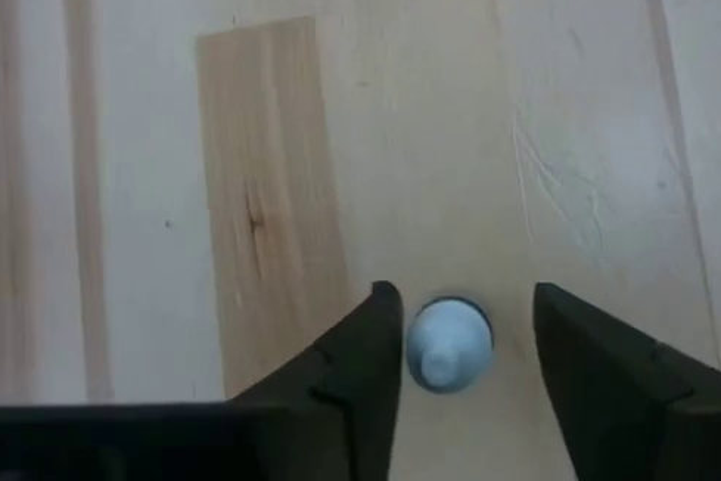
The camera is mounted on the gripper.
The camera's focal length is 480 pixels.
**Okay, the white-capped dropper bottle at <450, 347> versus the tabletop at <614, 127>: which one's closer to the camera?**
the white-capped dropper bottle

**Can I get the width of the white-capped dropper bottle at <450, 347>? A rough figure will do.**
17mm

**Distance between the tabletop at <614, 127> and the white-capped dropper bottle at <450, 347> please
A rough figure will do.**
78mm

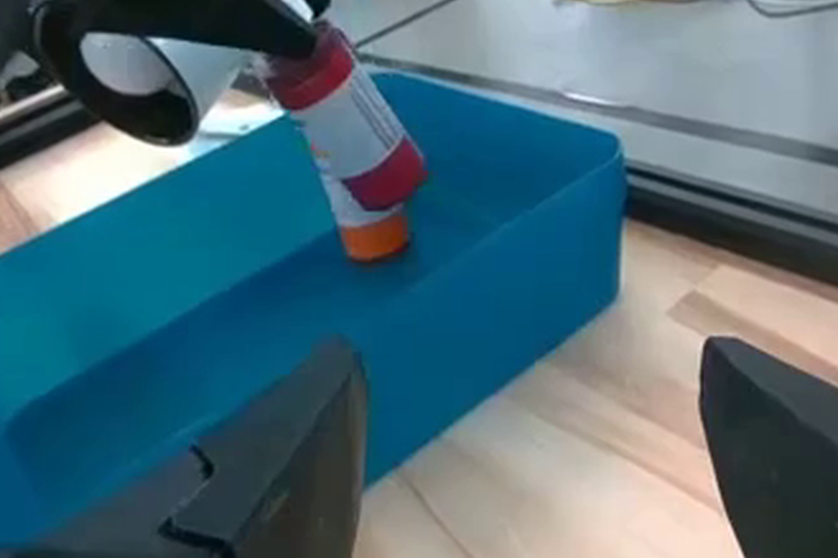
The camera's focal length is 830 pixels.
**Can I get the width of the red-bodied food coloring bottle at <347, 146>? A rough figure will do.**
32mm

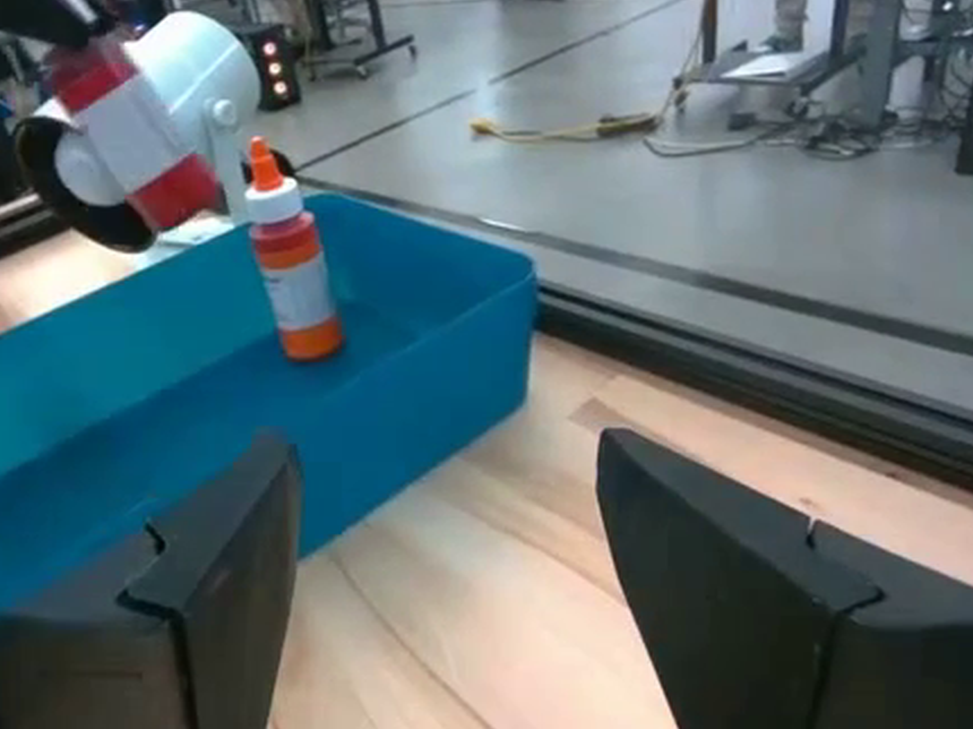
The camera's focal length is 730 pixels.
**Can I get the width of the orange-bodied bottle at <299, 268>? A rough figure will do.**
35mm

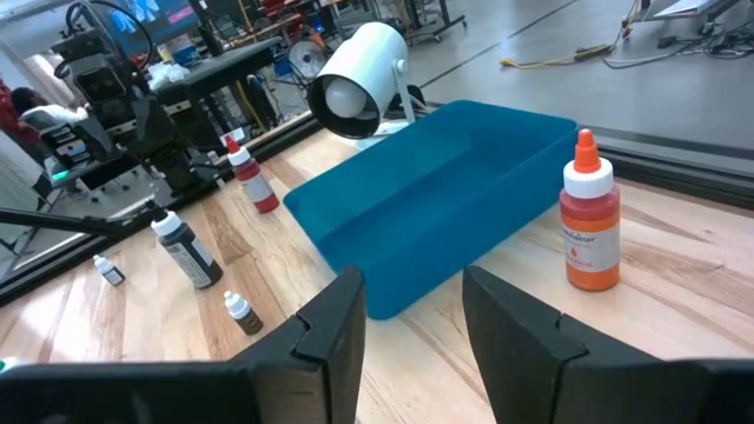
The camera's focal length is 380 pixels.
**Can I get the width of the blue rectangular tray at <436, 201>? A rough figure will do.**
264mm

